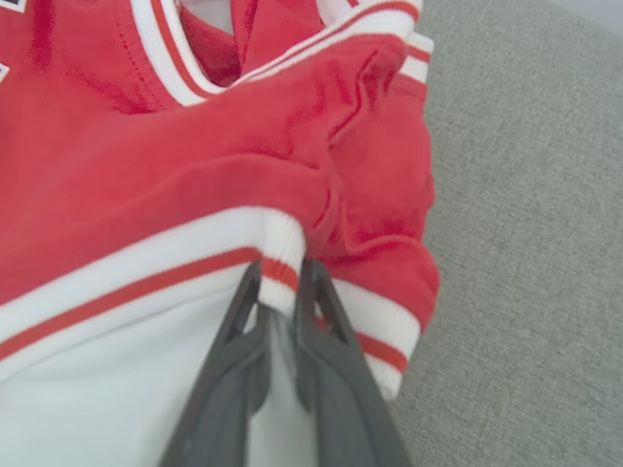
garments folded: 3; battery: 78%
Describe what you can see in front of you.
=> A crumpled piece of clothing with striped edges fills the left and middle of the view, resting on a flat surface. Dark gripper fingers reach in from the bottom and meet at the edge of the cloth.
What distance separates the spot at column 568, row 283 from the camera, in centimeters? A rough figure will do. Say it as you would aloud.
=> seventeen centimetres
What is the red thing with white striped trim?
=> A piece of clothing
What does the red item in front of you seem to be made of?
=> Soft fabric
Estimate the distance between the camera and the garment at column 96, row 162. Answer in centimeters. A rough figure will do. Say it as you would aloud.
=> twelve centimetres
is the spot at column 360, row 93 further away than 20 centimetres from cam
=> no
Distance from camera: which is greater, the spot at column 14, row 417 or the spot at column 98, row 105?
=> the spot at column 98, row 105
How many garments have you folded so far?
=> 3 garments
